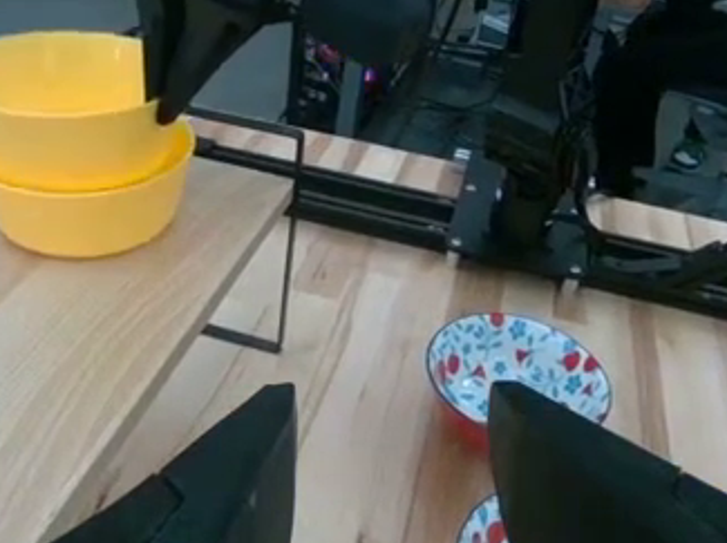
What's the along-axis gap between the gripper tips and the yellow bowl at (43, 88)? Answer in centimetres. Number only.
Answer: 31.6
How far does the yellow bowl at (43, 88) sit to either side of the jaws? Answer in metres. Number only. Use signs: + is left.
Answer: +0.172
